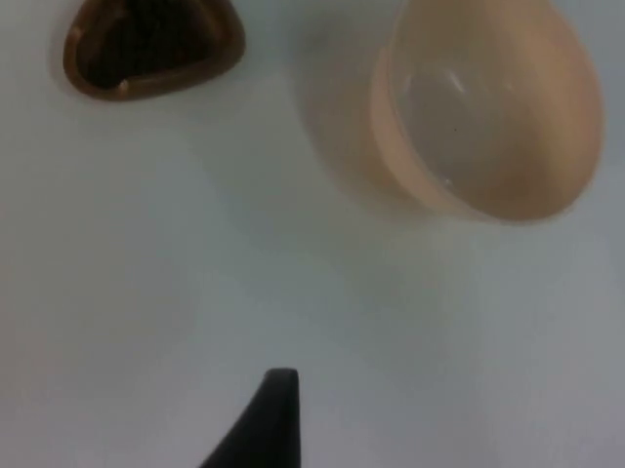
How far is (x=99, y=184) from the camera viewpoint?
0.308 m

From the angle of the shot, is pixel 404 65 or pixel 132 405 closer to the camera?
pixel 132 405

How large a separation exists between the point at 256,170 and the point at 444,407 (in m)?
0.180

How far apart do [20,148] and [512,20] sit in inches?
11.17

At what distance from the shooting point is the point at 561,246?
1.371 feet

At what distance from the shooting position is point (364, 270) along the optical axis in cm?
35.7

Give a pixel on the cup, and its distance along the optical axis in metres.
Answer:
(147, 44), 0.313 metres

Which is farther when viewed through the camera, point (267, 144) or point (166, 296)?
point (267, 144)

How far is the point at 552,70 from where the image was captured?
36.8cm

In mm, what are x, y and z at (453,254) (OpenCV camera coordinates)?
(87, 6, 383)

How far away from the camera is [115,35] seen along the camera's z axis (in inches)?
11.96

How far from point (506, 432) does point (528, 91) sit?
0.704ft

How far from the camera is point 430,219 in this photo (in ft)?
1.248

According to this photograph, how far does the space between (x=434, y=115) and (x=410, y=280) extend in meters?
0.110

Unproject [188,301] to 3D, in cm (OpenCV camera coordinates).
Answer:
(-6.7, 3.0, 31.4)

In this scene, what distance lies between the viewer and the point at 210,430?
307mm

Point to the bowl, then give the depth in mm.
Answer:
(488, 108), 393 mm

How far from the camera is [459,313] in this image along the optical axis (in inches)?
14.83

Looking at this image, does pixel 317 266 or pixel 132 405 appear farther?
pixel 317 266
